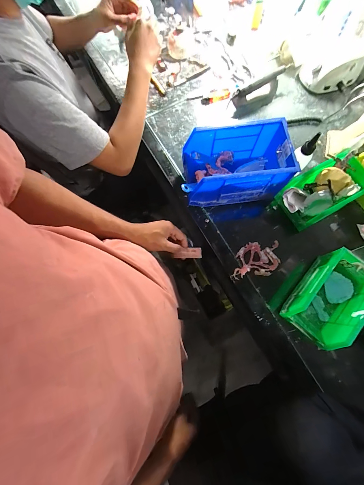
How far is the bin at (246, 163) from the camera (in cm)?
51.1
